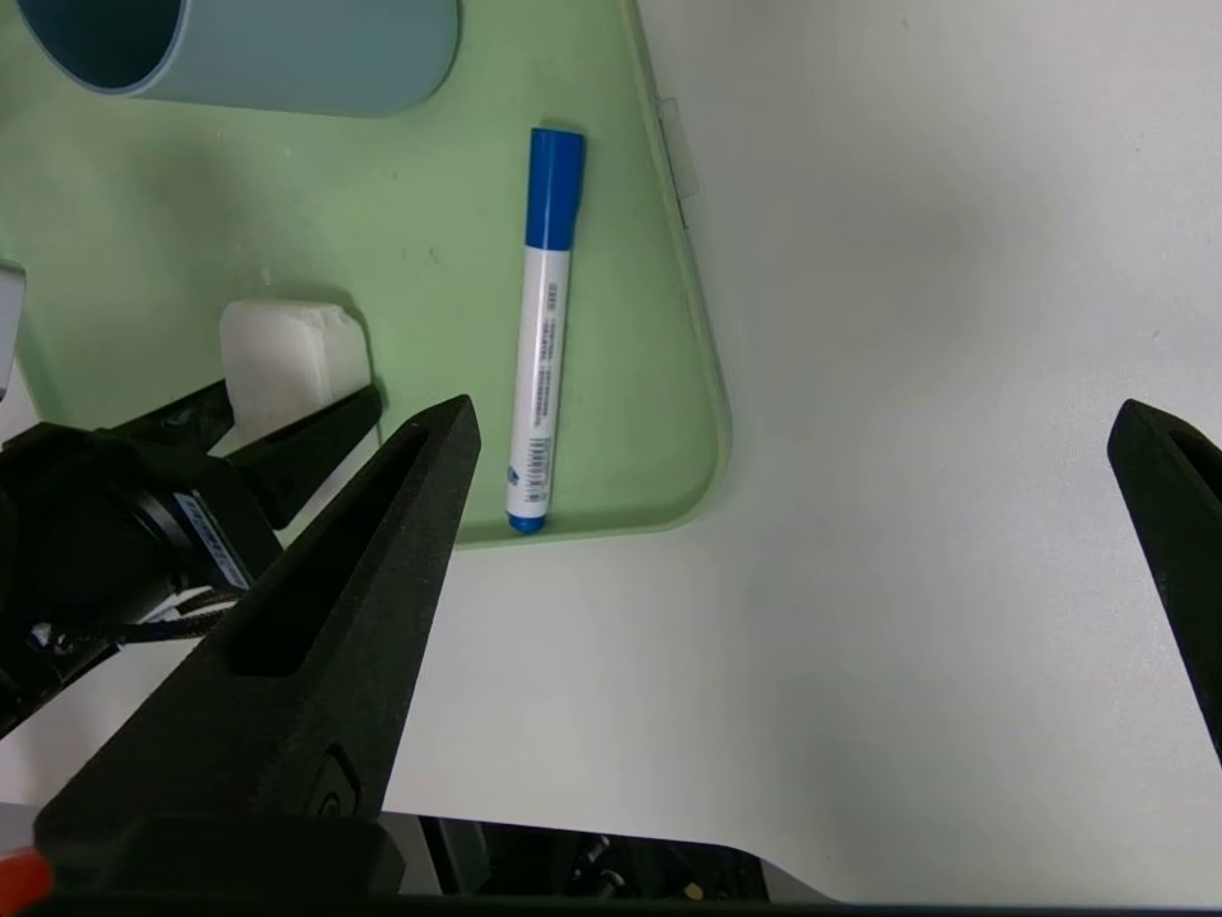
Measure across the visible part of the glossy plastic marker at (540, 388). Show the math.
Physical span ≈ 14.5 cm
Edge pixels: (531, 534), (558, 129)
Span in pixels = √((558 - 531)² + (534 - 129)²) = 406 px
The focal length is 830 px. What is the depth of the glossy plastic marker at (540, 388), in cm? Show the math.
Depth = focal length × physical span / span in pixels = 830 × 14.5 / 406 = 29.6 cm
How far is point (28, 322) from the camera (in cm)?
42.4
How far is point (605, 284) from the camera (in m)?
0.289
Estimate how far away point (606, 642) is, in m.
0.334
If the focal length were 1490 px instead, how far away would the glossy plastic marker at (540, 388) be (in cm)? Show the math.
Depth = focal length × physical span / span in pixels = 1490 × 14.5 / 406 = 53.2 cm
